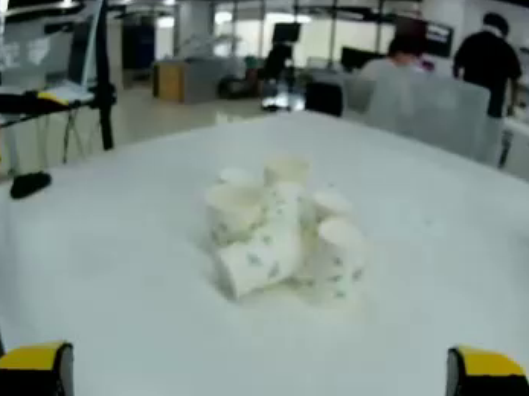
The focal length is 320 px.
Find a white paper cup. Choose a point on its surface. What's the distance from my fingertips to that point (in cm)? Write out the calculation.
Where the fingertips would meet: at (282, 339), depth ≈ 12.8 cm
White paper cup: at (227, 213), depth ≈ 35.9 cm
Ahead = object depth - fingertip depth = 35.9 - 12.8 = 23.1 cm
Right of the fingertips ≈ -4.2 cm
Down from the fingertips ≈ -4.9 cm
Total distance = √(ahead² + right² + down²) = √(23.1² + (-4.2)² + (-4.9)²) = 24.0 cm
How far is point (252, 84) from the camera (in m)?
5.403
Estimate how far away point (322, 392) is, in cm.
24.0
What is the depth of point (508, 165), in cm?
202.3
